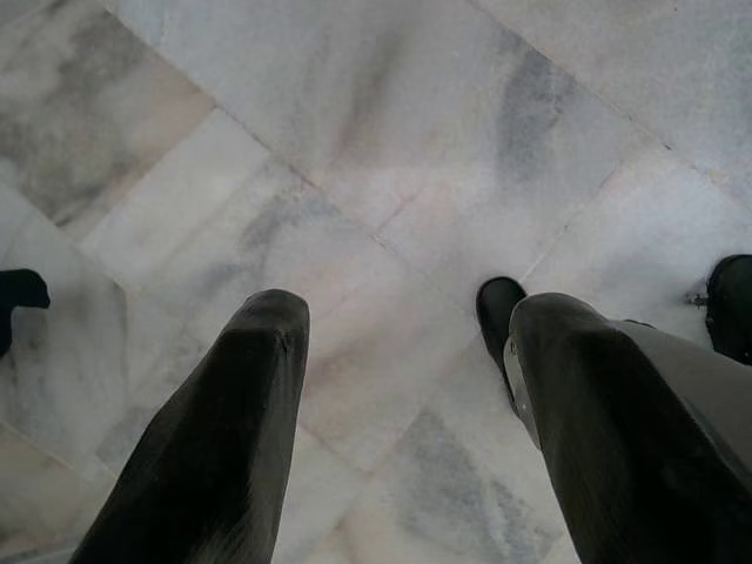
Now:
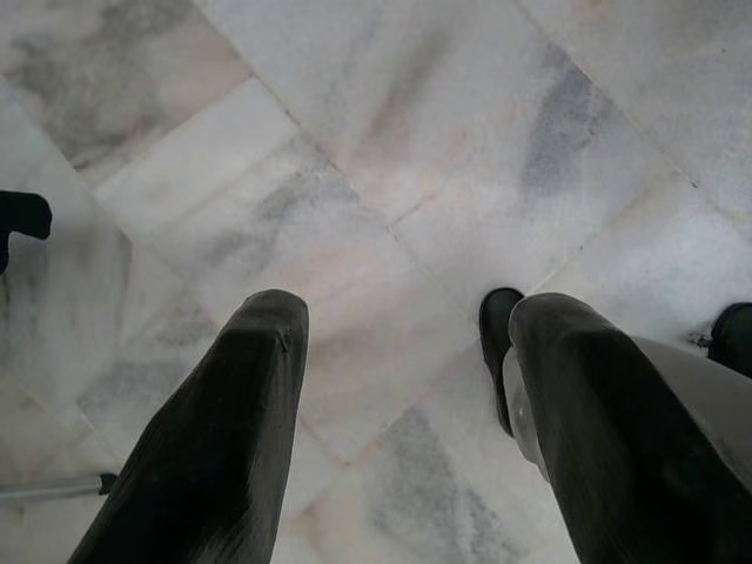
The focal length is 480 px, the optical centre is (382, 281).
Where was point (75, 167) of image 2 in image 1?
[57, 224]
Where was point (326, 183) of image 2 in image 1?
[305, 202]
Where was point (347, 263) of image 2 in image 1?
[338, 277]
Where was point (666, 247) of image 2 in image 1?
[650, 212]
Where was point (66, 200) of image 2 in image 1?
[54, 259]
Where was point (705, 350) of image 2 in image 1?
[703, 309]
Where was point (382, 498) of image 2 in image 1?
[410, 503]
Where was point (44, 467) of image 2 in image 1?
[74, 522]
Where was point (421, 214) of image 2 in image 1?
[403, 218]
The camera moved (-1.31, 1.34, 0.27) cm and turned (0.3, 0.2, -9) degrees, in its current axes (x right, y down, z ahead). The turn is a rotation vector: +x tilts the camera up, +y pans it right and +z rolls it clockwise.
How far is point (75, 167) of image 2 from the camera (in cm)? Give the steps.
Same point in image 1: (57, 224)
Lens distortion: small
With the camera's turn undone = (57, 224) rotated by (-0.3, -0.2, 9) degrees = (68, 176)
Parallax in y = 176 - 167 = 9 px, too small to triangulate
Depth by eye ≈ 73.0 cm
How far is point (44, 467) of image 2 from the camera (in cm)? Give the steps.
Same point in image 1: (74, 522)
Lens distortion: small
With the camera's turn undone = (74, 522) rotated by (-0.3, -0.2, 9) degrees = (37, 474)
Parallax in x = 37 - 44 = -7 px, too small to triangulate
Depth by eye ≈ 75.0 cm
